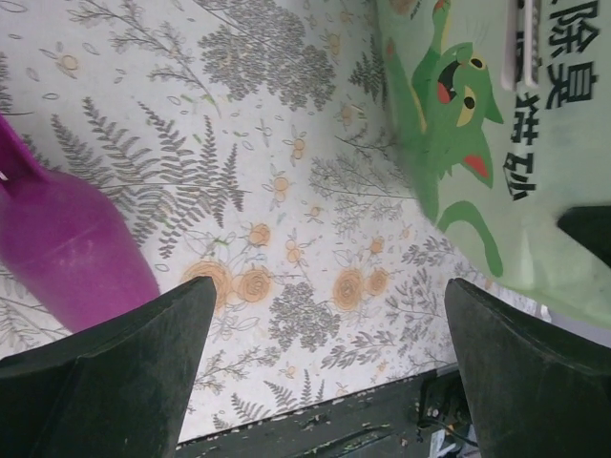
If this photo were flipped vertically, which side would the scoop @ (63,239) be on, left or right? left
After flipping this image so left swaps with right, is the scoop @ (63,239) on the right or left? right
